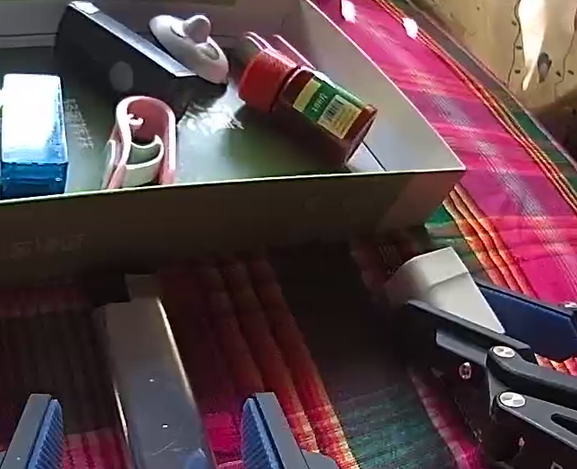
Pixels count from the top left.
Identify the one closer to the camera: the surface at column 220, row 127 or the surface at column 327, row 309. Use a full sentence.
Of the surface at column 327, row 309 and the surface at column 220, row 127, the one nearer the lens is the surface at column 327, row 309.
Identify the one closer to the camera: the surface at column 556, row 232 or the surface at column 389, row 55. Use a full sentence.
Of the surface at column 389, row 55 and the surface at column 556, row 232, the one nearer the lens is the surface at column 556, row 232.
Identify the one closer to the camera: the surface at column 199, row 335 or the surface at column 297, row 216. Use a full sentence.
Of the surface at column 297, row 216 and the surface at column 199, row 335, the one nearer the lens is the surface at column 199, row 335.
